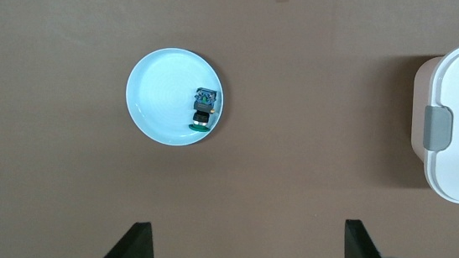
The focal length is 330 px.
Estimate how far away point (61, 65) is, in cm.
62.0
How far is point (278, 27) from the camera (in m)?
0.591
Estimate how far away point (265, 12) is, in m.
0.588
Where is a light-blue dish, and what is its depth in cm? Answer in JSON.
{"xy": [163, 83], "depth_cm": 61.5}
